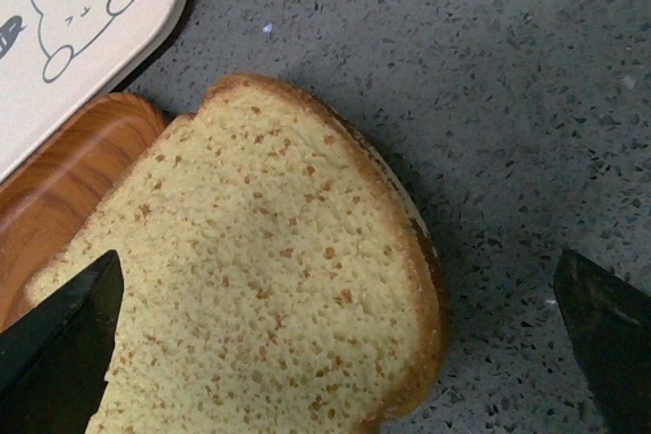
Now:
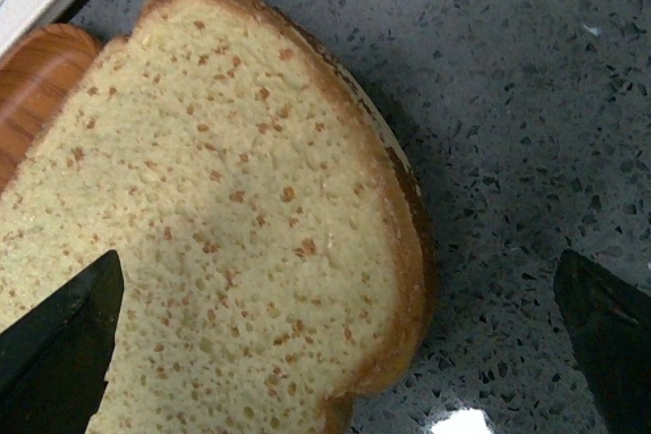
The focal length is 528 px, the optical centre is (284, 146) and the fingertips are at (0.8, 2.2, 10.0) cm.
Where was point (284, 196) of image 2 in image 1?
[326, 254]
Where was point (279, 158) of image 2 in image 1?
[322, 223]
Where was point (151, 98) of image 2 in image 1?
[213, 167]
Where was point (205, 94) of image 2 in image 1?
[260, 167]
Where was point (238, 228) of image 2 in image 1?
[287, 279]
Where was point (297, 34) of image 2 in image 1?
[338, 124]
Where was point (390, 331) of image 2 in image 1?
[413, 367]
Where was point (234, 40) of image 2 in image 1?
[285, 124]
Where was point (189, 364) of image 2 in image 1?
[242, 392]
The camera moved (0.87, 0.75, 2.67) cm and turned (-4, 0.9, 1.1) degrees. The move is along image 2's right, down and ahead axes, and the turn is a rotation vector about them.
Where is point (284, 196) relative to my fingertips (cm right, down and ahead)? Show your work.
In image 1: (326, 254)
Lens distortion: small
With the camera's turn undone = (326, 254) rotated by (4, -0.9, -1.1) degrees = (319, 215)
Shift in x = 319 − 284 = 35 px
Pixels from centre = 319 − 284 = 35 px
Depth = (focal length × move right − pixels from centre × move ahead) / shift = (528 × 0.87 − 35 × 2.67) / 35 = (459.36 − 93.45) / 35 = 365.91 / 35 = 10.5 cm
Right of the camera = (x − centre x) × depth / focal length = (284 − 284) × 10.5 / 528 = 0.0 cm
Down from the camera = (y − centre y) × depth / focal length = (196 − 146) × 10.5 / 528 = 1.0 cm
Offset = (right, down, depth) − fingertips = (0.0, 1.0, 10.5) − (0.8, 2.2, 10.0) = (-0.8, -1.2, 0.5) cm
Between the fingers? maybe
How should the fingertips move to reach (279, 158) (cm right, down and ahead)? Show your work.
In image 1: (322, 223)
Lens distortion: small
With the camera's turn undone = (322, 223) rotated by (4, -0.9, -1.1) degrees = (315, 185)
Shift in x = 315 − 279 = 36 px
Pixels from centre = 315 − 284 = 31 px
Depth = (focal length × move right − pixels from centre × move ahead) / shift = (528 × 0.87 − 31 × 2.67) / 36 = (459.36 − 82.77) / 36 = 376.59 / 36 = 10.5 cm
Right of the camera = (x − centre x) × depth / focal length = (279 − 284) × 10.5 / 528 = -0.1 cm
Down from the camera = (y − centre y) × depth / focal length = (158 − 146) × 10.5 / 528 = 0.2 cm
Offset = (right, down, depth) − fingertips = (-0.1, 0.2, 10.5) − (0.8, 2.2, 10.0) = (-0.9, -2.0, 0.5) cm
Between the fingers? maybe
